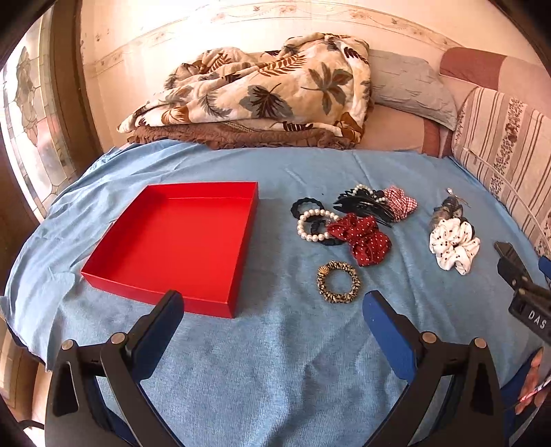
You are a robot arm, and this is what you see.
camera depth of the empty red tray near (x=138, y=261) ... 10.5 inches
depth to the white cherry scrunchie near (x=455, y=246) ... 9.3 inches
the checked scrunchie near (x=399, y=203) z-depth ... 13.0 inches
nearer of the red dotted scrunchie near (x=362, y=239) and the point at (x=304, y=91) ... the red dotted scrunchie near (x=362, y=239)
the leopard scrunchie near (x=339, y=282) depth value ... 9.7 inches
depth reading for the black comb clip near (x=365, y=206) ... 12.8 inches
